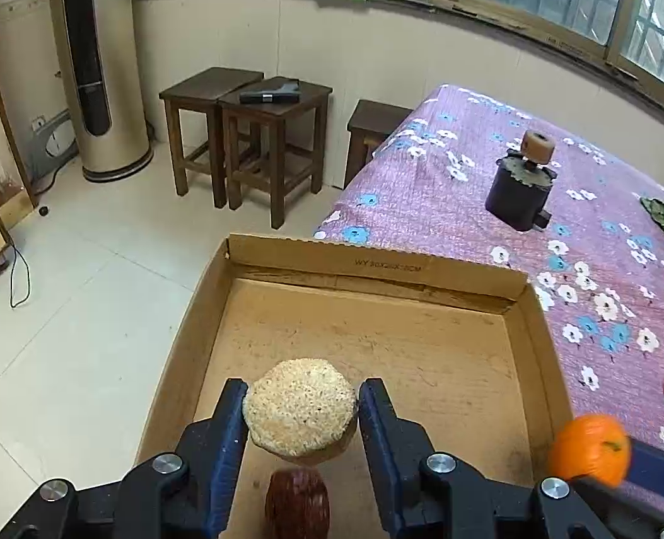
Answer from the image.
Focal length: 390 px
Q: What's the camera's distance to pixel (498, 315), in cm?
A: Around 25.8 centimetres.
Q: What's the camera-distance offset of pixel (337, 68) beyond pixel (143, 339), in cm?
A: Around 25.1 centimetres.
Q: Compute the depth of pixel (525, 40) in camera coordinates. Use cm.
A: Around 99.4 centimetres.
Q: What's the range from the camera to pixel (540, 277), in cm?
A: Around 30.8 centimetres.
Q: Which is nearer in depth, pixel (566, 113) or pixel (164, 27)?
A: Pixel (566, 113).
Q: Let me check the distance from pixel (566, 113) to pixel (143, 339). Use cm.
A: Around 156.1 centimetres.
Q: What is the direct line distance between pixel (498, 315) and pixel (540, 277), in cm?
A: Around 8.6 centimetres.
Q: distance from pixel (525, 40) to pixel (164, 27), in cm?
A: Around 147.3 centimetres.
